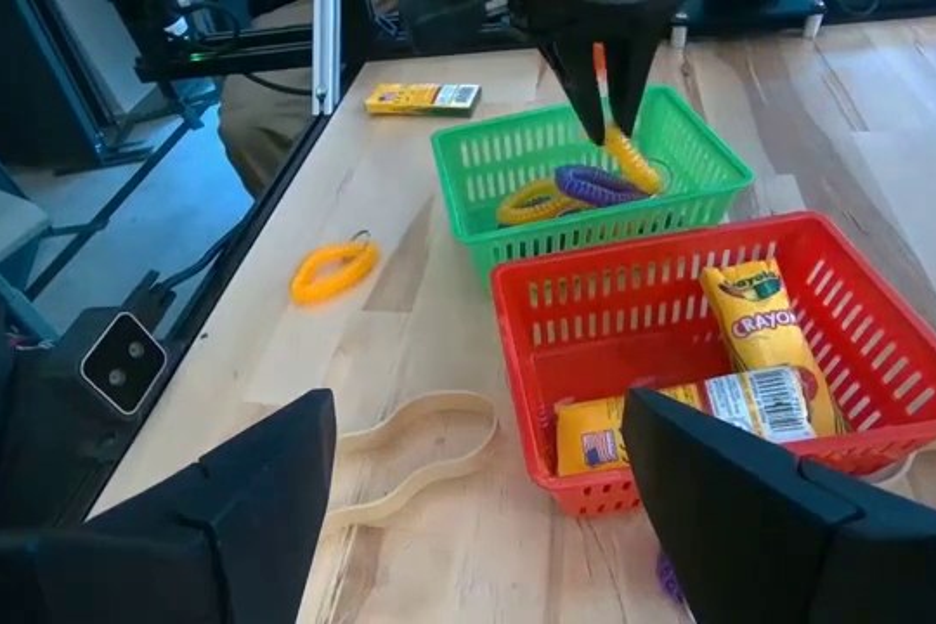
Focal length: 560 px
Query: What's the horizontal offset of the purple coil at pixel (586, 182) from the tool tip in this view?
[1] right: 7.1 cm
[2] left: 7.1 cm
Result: [1]
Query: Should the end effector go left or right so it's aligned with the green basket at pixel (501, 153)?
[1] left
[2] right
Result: [2]
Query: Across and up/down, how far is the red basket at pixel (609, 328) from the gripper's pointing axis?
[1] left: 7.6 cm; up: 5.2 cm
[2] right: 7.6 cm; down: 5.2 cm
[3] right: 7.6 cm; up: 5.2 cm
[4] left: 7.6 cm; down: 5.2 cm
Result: [2]
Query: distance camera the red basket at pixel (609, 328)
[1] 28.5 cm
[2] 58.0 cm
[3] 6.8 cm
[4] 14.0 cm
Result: [1]
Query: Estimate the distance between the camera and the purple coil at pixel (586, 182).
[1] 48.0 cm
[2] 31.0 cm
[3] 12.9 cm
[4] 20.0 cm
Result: [2]
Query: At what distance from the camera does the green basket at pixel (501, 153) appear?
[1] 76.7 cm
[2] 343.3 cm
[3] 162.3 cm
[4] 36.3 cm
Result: [4]
